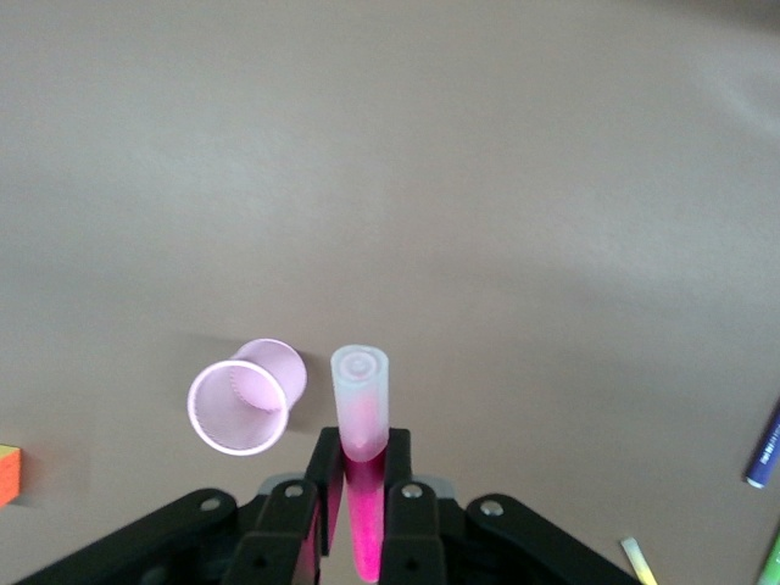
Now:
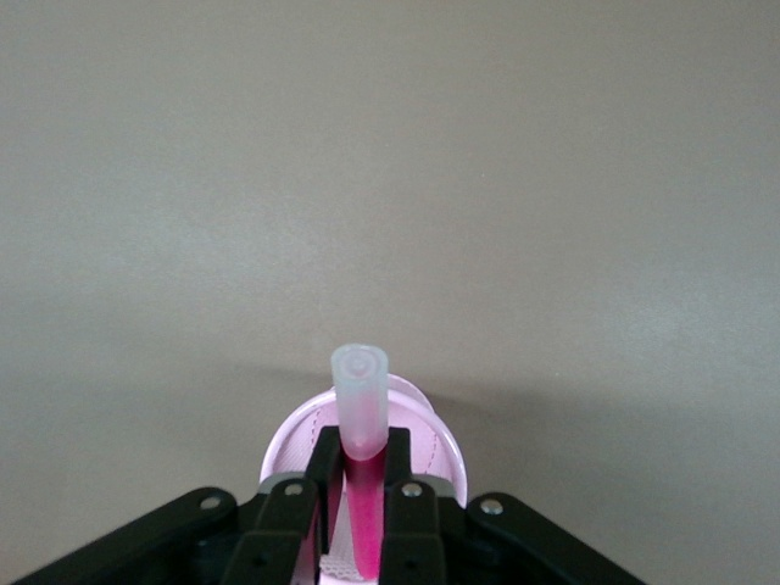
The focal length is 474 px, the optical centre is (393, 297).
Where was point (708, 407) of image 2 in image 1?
[464, 358]
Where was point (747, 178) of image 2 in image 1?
[495, 220]
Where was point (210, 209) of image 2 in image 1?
[165, 243]
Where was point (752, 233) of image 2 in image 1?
[496, 255]
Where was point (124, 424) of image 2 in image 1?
[130, 369]
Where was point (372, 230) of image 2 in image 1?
[263, 256]
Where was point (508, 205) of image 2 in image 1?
[346, 239]
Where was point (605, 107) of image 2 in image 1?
[406, 174]
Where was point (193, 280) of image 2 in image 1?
[159, 287]
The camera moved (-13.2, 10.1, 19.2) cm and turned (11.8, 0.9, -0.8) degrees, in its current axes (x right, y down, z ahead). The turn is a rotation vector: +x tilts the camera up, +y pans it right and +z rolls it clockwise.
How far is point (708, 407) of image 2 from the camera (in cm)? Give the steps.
Same point in image 1: (464, 358)
Lens distortion: small
With the camera's turn undone = (464, 358) rotated by (-11.8, -0.9, 0.8) degrees = (458, 462)
Shift in x = 458 − 708 = -250 px
Pixels from centre = 458 − 393 = 65 px
Depth = (focal length × move right − pixels from centre × move ahead) ÷ shift = (474 × (-13.2) − 65 × 19.2) ÷ (-250) = (-6256.8 − 1248) ÷ (-250) = -7504.8 ÷ (-250) = 30.0 cm
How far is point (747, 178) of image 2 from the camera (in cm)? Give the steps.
Same point in image 1: (495, 220)
Lens distortion: small
With the camera's turn undone = (495, 220) rotated by (-11.8, -0.9, 0.8) degrees = (486, 320)
Shift in x = 486 − 747 = -261 px
Pixels from centre = 486 − 393 = 93 px
Depth = (focal length × move right − pixels from centre × move ahead) ÷ shift = (474 × (-13.2) − 93 × 19.2) ÷ (-261) = (-6256.8 − 1785.6) ÷ (-261) = -8042.4 ÷ (-261) = 30.8 cm
